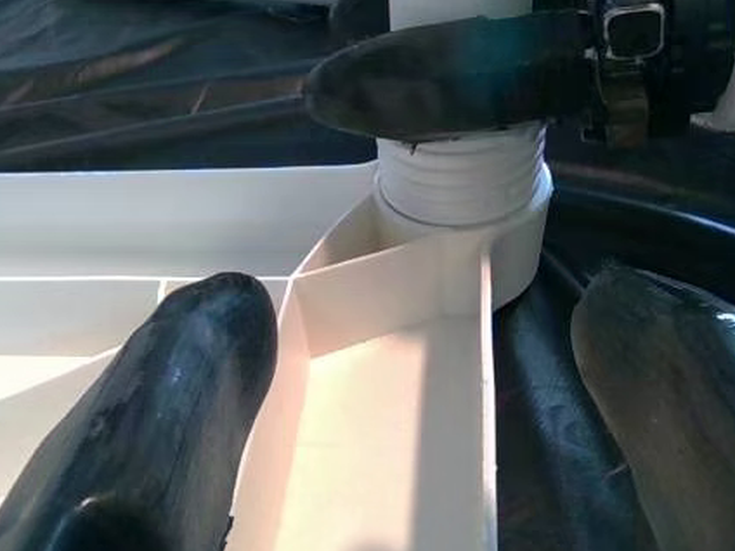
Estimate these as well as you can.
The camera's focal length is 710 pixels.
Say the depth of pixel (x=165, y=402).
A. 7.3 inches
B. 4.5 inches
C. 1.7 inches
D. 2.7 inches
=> D
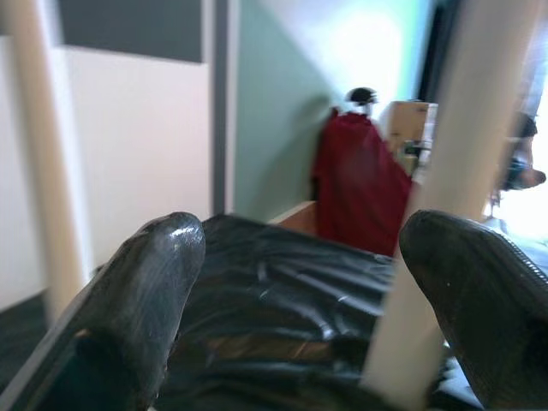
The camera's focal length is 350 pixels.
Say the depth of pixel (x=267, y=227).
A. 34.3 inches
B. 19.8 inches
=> A
